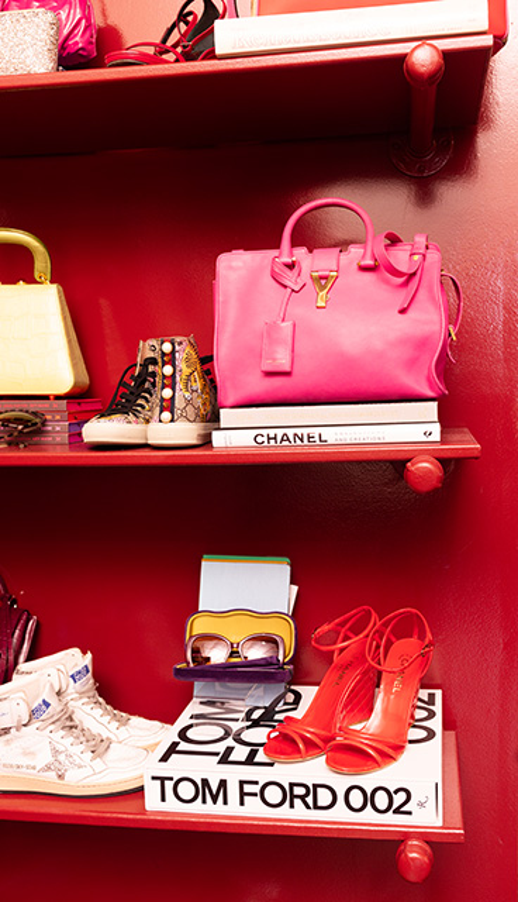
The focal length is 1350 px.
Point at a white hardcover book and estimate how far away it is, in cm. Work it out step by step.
Position in the image: (296, 788)
Edge pixels: (147, 763), (439, 777)
Span in pixels = √((439 - 147)² + (777 - 763)²) = 292 px
Actual span ≈ 35.7 cm
Distance from the camera = focal length × actual span / span in pixels = 1350 × 35.7 / 292 = 165.1 cm
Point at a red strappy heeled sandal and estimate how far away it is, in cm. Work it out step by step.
Position in the image: (393, 695)
Edge pixels: (359, 773), (417, 610)
Span in pixels = √((417 - 359)² + (773 - 610)²) = 173 px
Actual span ≈ 22.5 cm
Distance from the camera = focal length × actual span / span in pixels = 1350 × 22.5 / 173 = 175.6 cm
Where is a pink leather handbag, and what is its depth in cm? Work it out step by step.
Position in the image: (332, 319)
Edge pixels: (217, 330), (459, 307)
Span in pixels = √((459 - 217)² + (330 - 307)²) = 243 px
Actual span ≈ 29.8 cm
Distance from the camera = focal length × actual span / span in pixels = 1350 × 29.8 / 243 = 165.6 cm
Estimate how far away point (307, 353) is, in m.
1.661
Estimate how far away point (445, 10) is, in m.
1.571
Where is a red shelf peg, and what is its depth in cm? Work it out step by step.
Position in the image: (422, 114)
Edge pixels: (420, 175), (425, 41)
Span in pixels = √((425 - 420)² + (175 - 41)²) = 134 px
Actual span ≈ 17.1 cm
Distance from the camera = focal length × actual span / span in pixels = 1350 × 17.1 / 134 = 172.3 cm
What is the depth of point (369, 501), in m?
1.892
